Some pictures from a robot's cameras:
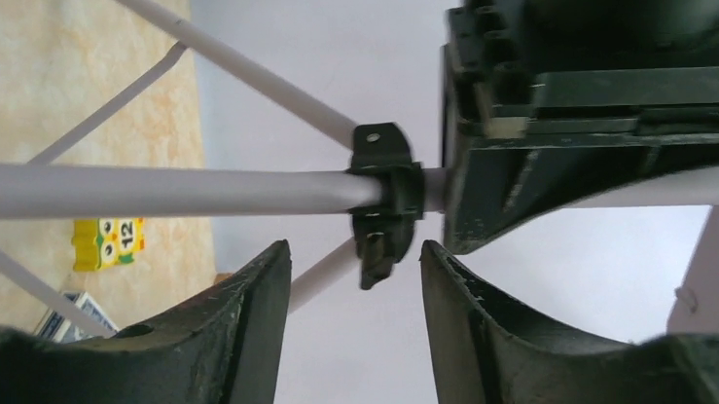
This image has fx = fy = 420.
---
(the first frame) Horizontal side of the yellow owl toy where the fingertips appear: right
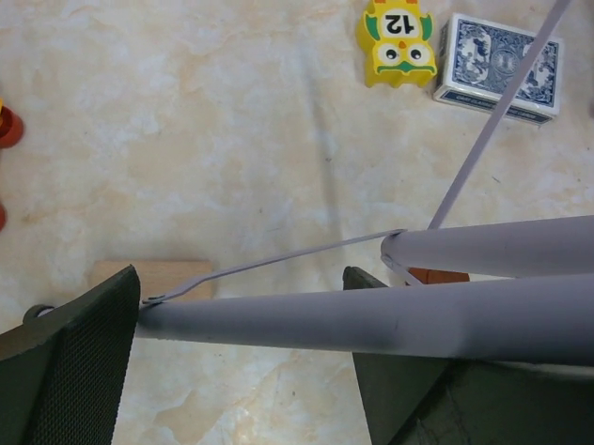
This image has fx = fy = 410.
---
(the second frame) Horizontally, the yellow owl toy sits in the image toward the right.
